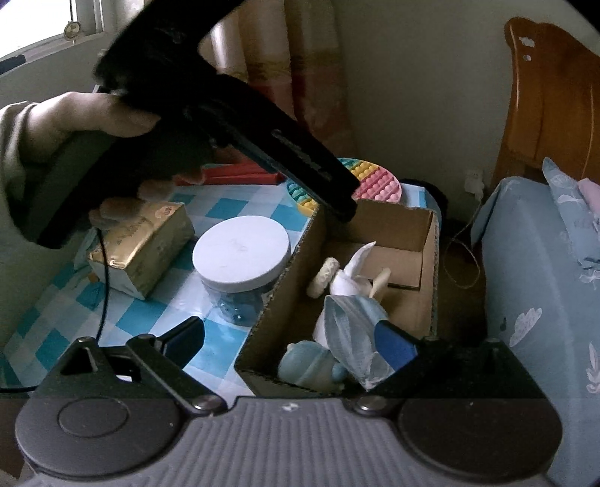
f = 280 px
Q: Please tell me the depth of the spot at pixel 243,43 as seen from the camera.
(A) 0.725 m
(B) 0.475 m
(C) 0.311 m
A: B
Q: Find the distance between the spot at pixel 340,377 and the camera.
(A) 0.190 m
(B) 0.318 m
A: A
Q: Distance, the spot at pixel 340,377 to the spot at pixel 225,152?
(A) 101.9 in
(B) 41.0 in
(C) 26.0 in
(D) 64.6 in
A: C
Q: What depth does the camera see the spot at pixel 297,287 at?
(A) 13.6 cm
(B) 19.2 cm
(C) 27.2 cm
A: C
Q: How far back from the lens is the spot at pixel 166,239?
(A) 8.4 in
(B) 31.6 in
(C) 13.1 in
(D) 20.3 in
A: C
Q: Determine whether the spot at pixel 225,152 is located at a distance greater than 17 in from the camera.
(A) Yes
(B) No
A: A
